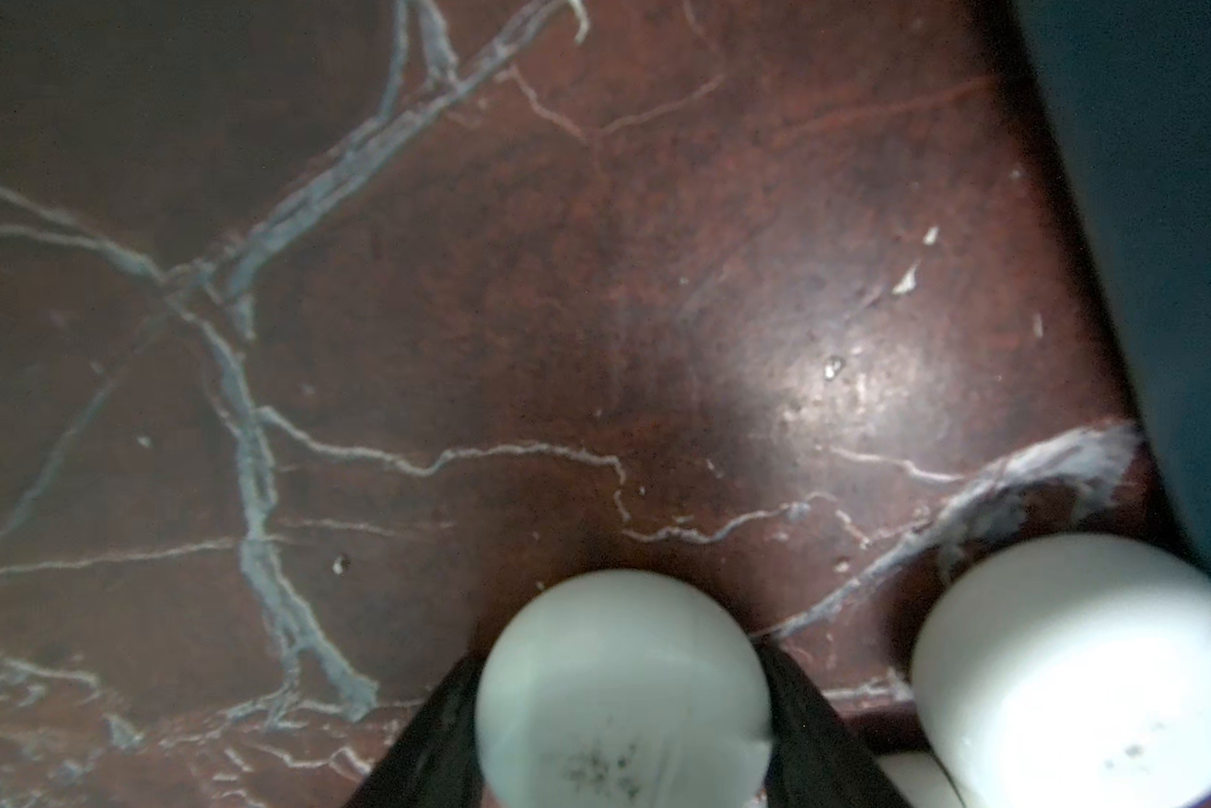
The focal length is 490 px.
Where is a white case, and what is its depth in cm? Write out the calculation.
Position in the image: (618, 701)
Edges: (476, 702), (770, 702)
Size in pixels = 770 - 476 = 294 px
Physical size ≈ 4.8 cm
Depth = focal length × physical size / size in pixels = 490 × 4.8 / 294 = 8.0 cm
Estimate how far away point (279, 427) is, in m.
0.08
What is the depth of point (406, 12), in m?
0.06
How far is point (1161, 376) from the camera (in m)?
0.07
